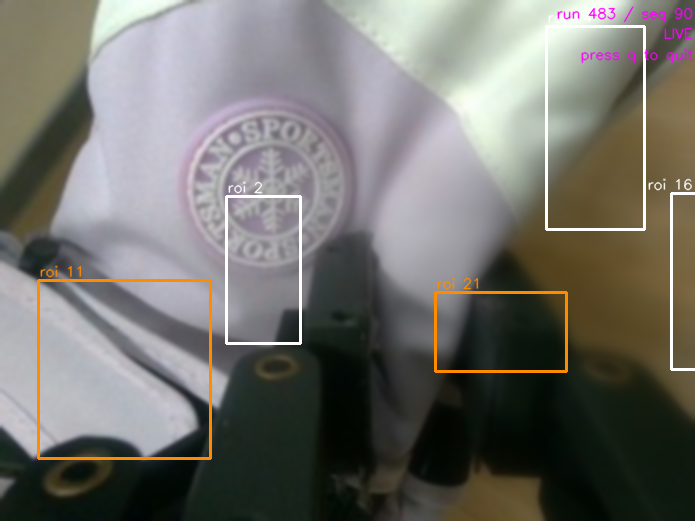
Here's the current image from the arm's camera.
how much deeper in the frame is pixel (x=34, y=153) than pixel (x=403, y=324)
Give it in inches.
5.9 inches

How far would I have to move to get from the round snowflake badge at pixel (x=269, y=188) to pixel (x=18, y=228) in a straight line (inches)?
8.1 inches

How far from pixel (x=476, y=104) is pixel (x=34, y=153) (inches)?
8.7 inches

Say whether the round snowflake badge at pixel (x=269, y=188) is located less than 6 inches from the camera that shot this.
Yes

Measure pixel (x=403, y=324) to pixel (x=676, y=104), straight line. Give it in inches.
7.2 inches

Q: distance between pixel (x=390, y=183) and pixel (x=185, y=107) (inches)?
1.3 inches

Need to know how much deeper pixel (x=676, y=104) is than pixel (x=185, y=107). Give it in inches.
5.1 inches

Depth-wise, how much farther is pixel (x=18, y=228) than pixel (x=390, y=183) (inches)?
6.1 inches

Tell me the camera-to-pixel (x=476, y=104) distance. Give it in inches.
3.1 inches

